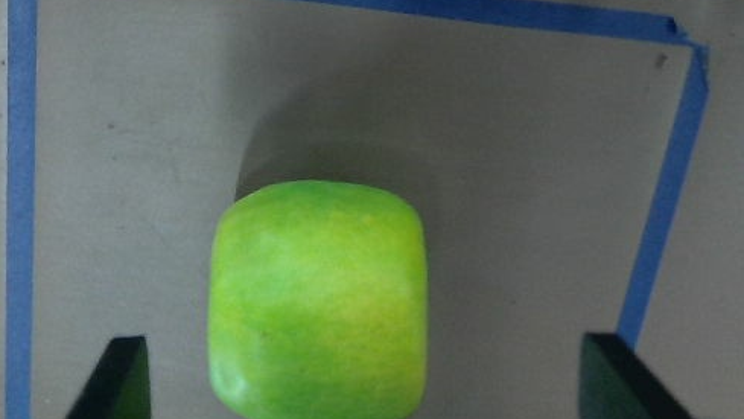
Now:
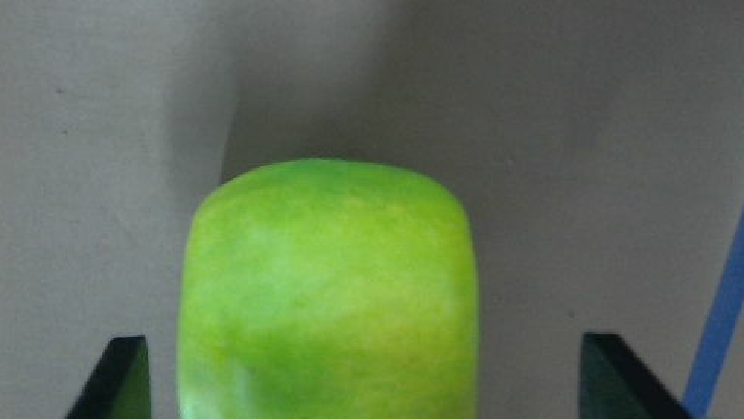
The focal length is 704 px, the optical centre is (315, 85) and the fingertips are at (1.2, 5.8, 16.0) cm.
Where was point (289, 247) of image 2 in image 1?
[289, 246]
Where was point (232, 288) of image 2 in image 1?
[248, 276]
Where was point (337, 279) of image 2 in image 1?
[324, 269]
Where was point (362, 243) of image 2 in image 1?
[342, 243]
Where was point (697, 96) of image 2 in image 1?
[607, 131]
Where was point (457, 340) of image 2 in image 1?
[410, 313]
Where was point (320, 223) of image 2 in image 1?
[312, 228]
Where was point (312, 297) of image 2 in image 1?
[306, 282]
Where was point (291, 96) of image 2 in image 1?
[291, 131]
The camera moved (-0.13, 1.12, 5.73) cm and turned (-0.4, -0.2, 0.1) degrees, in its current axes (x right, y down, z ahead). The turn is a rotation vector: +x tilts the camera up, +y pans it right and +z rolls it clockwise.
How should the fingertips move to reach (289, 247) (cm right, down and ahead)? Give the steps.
In image 1: (289, 246)
Lens distortion: small
Without the rotation = (289, 246) rotated by (0.4, 0.2, -0.1) degrees = (292, 241)
Disparity in y = 241 - 247 = -6 px, too small to triangulate
Estimated depth ~ 15.1 cm
Right of the camera = (x - centre x) * depth / focal length = (289 - 315) * 15.1 / 704 = -0.6 cm
Down from the camera = (y - centre y) * depth / focal length = (247 - 85) * 15.1 / 704 = 3.5 cm
From the fingertips = (right, down, depth) - fingertips = (-0.6, 3.5, 15.1) - (1.2, 5.8, 16.0) = (-1.8, -2.3, -0.9) cm
If I closed now, would that point be between the fingertips? no
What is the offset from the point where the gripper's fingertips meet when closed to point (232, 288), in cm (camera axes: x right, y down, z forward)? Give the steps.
In image 1: (248, 276)
Lens distortion: small
Without the rotation = (248, 276) rotated by (0.4, 0.2, -0.1) degrees = (251, 271)
Disparity in x = 251 - 232 = 19 px
Pixels from centre = 251 - 315 = -64 px
Depth = (focal length * move right - pixels from centre * move ahead) / disparity = (704 * (-0.13) - (-64) * 5.73) / 19 = (-91.52 - (-366.72)) / 19 = 275.2 / 19 = 14.5 cm
Right of the camera = (x - centre x) * depth / focal length = (232 - 315) * 14.5 / 704 = -1.7 cm
Down from the camera = (y - centre y) * depth / focal length = (288 - 85) * 14.5 / 704 = 4.2 cm
From the fingertips = (right, down, depth) - fingertips = (-1.7, 4.2, 14.5) - (1.2, 5.8, 16.0) = (-2.9, -1.6, -1.5) cm
If I closed now, would that point be between the fingertips? no
